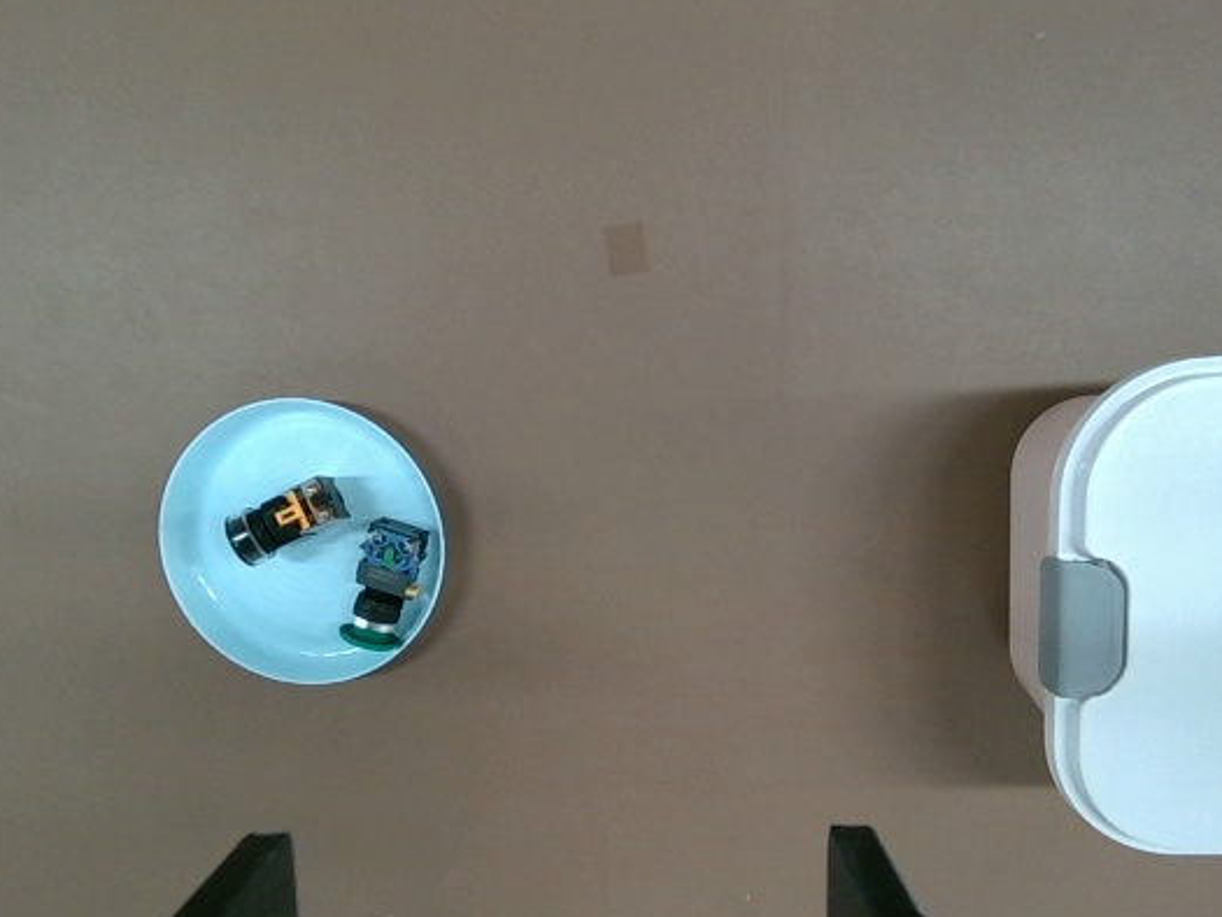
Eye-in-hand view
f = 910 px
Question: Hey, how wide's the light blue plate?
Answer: 7.2 in

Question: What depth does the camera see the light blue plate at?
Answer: 23.4 in

